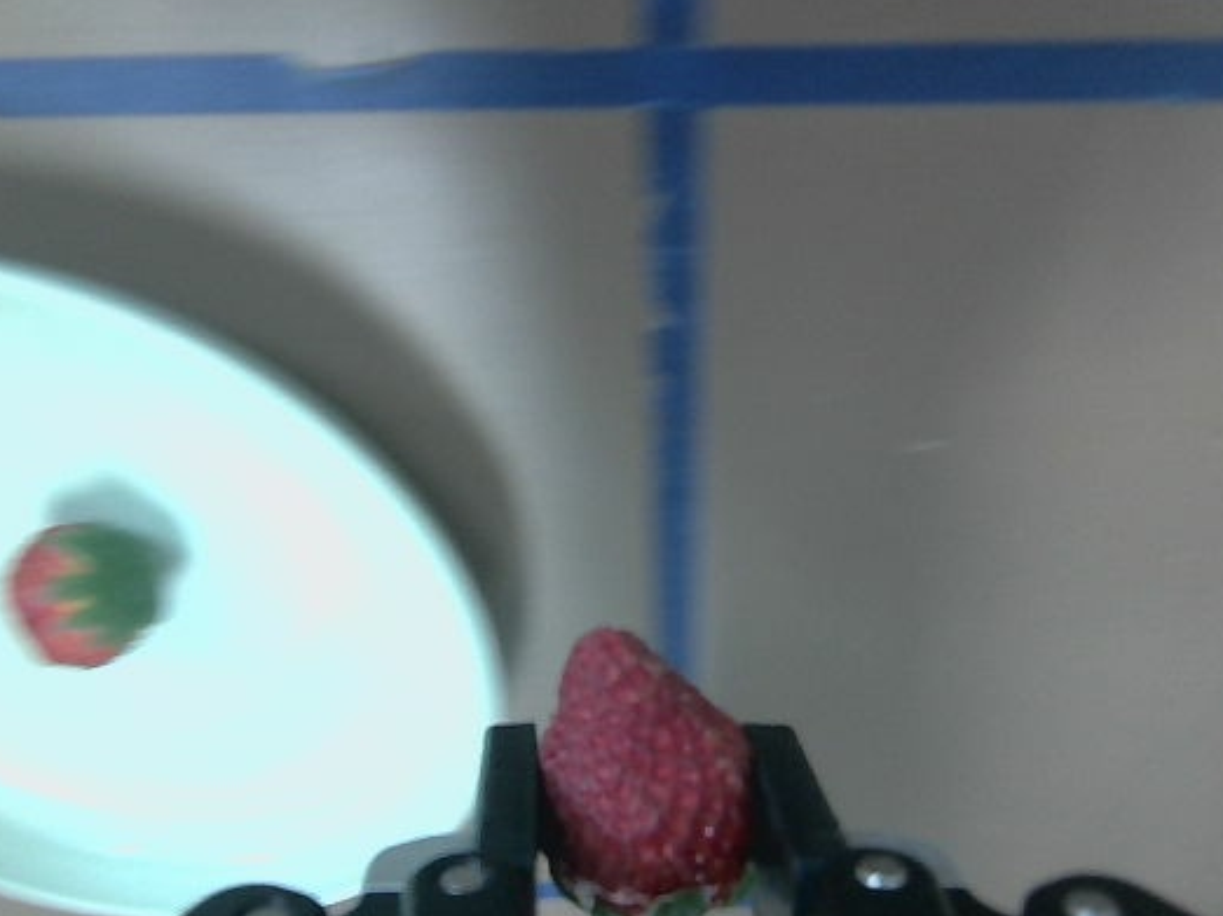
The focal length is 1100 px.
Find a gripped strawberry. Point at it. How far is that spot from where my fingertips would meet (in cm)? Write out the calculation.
Where the fingertips would meet: pixel (642, 787), depth ≈ 15.9 cm
Gripped strawberry: pixel (647, 764), depth ≈ 12.6 cm
Ahead = object depth − fingertip depth = 12.6 − 15.9 = -3.3 cm
Right of the fingertips ≈ -0.2 cm
Down from the fingertips ≈ -1.1 cm
Straight-line distance = √(ahead² + right² + down²) = √((-3.3)² + (-0.2)² + (-1.1)²) = 3.5 cm
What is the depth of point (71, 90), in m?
0.184
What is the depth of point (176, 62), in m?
0.180
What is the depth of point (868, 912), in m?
0.104
